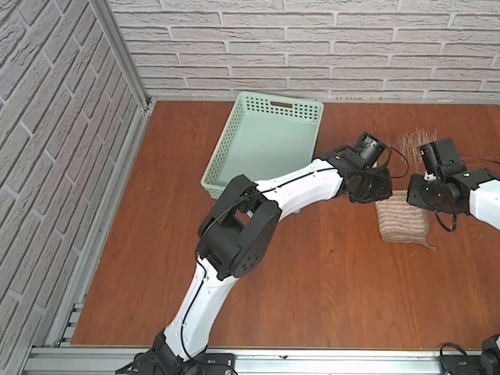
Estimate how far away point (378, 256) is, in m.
0.92
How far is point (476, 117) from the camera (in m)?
1.22
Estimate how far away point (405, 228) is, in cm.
93.5
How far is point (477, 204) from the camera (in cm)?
61.7
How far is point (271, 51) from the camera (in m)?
1.13
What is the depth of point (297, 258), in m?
0.91
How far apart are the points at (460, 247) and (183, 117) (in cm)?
86.7
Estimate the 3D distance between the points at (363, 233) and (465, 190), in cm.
37.4
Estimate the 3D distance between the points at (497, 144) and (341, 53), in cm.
52.8
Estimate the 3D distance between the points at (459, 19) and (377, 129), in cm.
37.8
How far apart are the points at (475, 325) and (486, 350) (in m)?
0.14
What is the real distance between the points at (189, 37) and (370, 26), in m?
0.51
